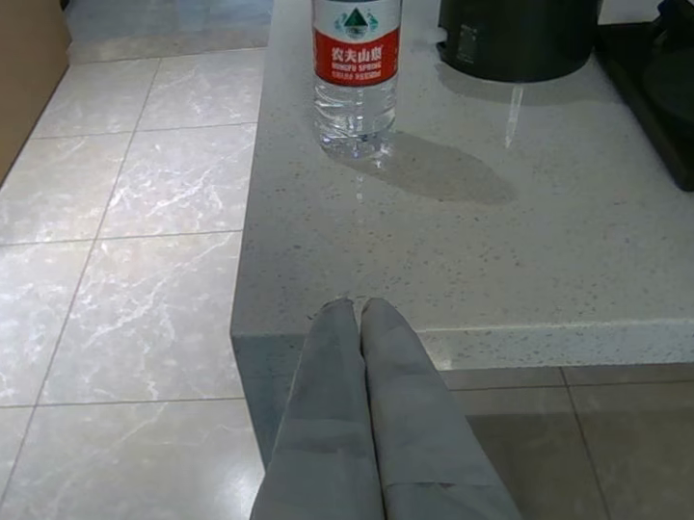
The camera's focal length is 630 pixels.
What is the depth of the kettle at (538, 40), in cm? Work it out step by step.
Physical size ~ 12.9 cm
Endpoints: (444, 40), (593, 40)
Size in pixels = 593 - 444 = 149 px
Distance from the camera = focal length * physical size / size in pixels = 630 * 12.9 / 149 = 54.5 cm
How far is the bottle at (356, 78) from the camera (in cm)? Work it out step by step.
Physical size ~ 5.8 cm
Endpoints: (315, 78), (396, 78)
Size in pixels = 396 - 315 = 81 px
Distance from the camera = focal length * physical size / size in pixels = 630 * 5.8 / 81 = 45.1 cm
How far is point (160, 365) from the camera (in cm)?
150.1
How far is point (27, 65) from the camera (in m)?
2.308
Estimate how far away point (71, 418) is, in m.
1.418
